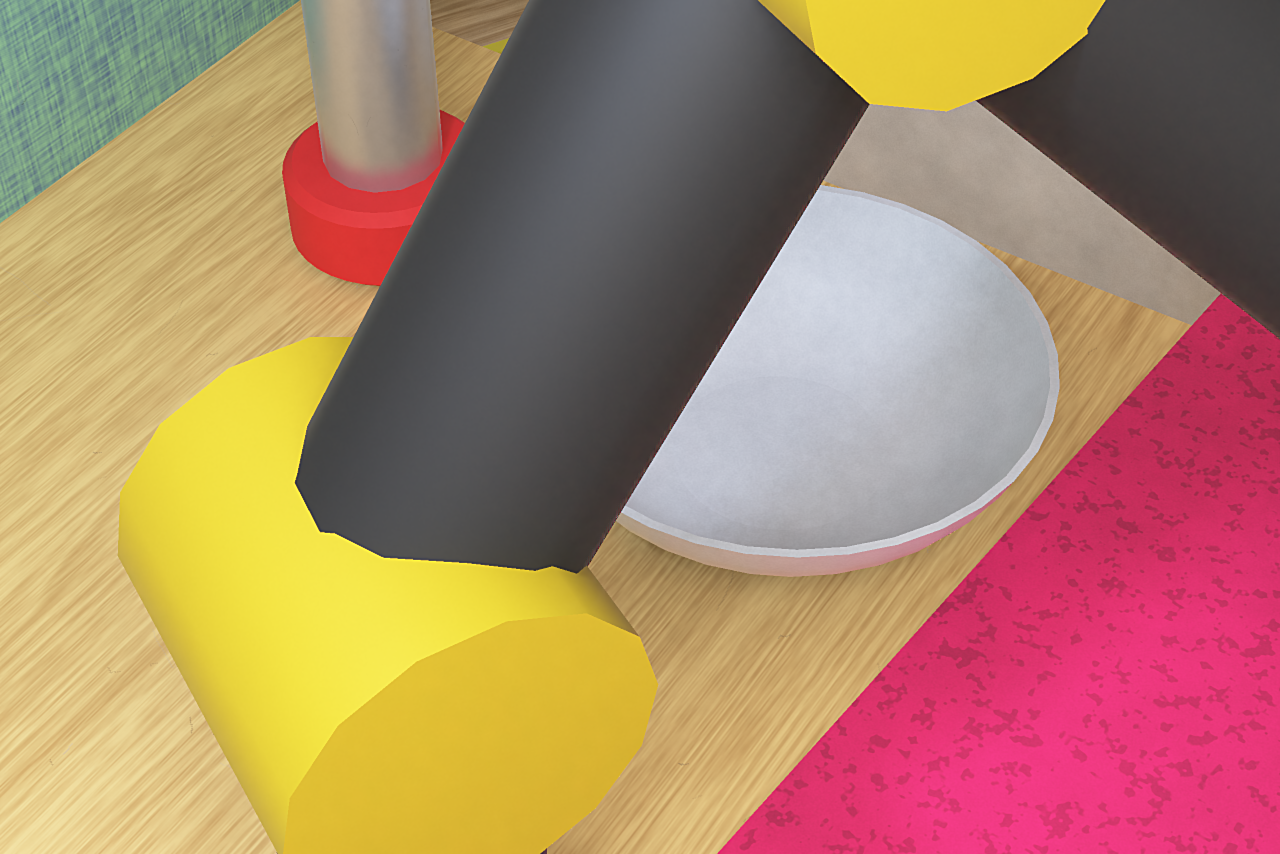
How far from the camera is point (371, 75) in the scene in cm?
73.2

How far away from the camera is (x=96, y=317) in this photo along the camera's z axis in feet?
2.537

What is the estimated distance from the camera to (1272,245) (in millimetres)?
395

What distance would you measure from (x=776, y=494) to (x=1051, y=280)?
155mm

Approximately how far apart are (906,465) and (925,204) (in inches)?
21.04

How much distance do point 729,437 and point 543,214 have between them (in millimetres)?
370

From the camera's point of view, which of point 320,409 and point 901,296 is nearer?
point 320,409

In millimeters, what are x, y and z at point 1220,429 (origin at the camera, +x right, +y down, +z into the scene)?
(200, 1, 729)

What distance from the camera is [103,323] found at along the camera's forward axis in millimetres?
771

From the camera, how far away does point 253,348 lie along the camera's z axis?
76.1 centimetres

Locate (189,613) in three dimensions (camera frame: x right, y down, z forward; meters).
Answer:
(-0.086, 0.036, 0.405)

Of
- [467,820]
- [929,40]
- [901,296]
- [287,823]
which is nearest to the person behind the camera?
[929,40]

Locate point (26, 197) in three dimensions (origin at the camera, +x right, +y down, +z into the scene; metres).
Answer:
(-0.237, -0.089, 0.818)

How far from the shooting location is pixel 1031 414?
26.83 inches

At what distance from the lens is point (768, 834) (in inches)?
24.15

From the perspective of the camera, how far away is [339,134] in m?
0.754

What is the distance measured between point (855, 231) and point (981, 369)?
2.77 inches

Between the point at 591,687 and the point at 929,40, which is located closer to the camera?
the point at 929,40

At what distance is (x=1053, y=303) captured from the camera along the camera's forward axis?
2.550ft

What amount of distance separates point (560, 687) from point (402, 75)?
0.387m

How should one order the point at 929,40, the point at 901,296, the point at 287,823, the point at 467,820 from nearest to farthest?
the point at 929,40
the point at 287,823
the point at 467,820
the point at 901,296

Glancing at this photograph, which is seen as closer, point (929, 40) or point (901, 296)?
point (929, 40)

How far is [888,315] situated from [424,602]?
39.4 centimetres
